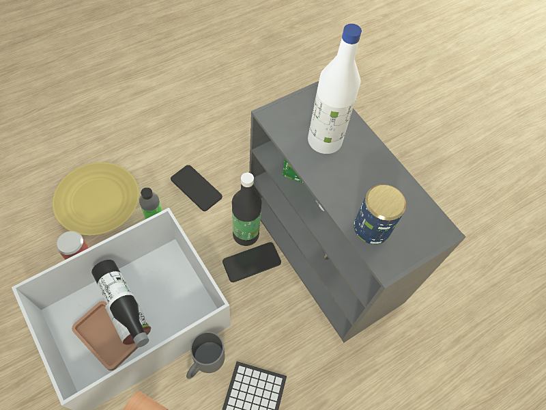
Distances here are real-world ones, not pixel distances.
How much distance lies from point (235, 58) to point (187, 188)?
0.560m

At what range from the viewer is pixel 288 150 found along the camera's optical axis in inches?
41.68

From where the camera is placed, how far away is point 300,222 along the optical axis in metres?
1.285

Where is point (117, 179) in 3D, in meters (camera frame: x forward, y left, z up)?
(1.473, 0.464, 0.076)

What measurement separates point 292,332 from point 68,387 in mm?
548

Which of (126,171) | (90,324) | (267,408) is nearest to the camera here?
(267,408)

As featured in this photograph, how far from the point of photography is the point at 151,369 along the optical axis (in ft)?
3.907

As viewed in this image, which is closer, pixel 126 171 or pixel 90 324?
pixel 90 324

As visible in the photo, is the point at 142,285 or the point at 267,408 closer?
the point at 267,408

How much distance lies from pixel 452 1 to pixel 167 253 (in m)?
1.505

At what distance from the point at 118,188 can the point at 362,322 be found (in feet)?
2.635

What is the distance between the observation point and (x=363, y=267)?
108.6cm

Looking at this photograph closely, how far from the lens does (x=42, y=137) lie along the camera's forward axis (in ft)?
5.050

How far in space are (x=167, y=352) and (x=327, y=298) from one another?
44.1cm

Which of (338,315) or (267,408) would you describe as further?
(338,315)

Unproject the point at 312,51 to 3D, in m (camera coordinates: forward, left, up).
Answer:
(1.789, -0.142, 0.554)

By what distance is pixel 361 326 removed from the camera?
3.949 ft

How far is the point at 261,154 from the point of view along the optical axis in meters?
1.215

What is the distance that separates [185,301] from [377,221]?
0.641 meters

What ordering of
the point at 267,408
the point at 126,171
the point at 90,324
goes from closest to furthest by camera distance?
the point at 267,408 < the point at 90,324 < the point at 126,171

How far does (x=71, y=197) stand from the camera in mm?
1437

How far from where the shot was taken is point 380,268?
93.9cm

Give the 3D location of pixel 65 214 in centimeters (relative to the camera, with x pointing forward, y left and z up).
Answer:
(140.3, 58.9, -2.6)
